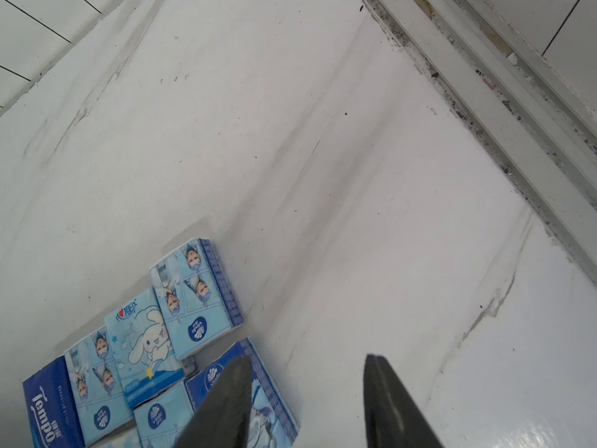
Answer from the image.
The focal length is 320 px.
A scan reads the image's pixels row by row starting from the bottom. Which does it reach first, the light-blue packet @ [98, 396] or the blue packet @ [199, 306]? the light-blue packet
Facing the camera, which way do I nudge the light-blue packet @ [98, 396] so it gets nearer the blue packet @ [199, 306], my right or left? left
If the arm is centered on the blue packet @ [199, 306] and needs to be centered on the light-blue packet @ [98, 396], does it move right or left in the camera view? left
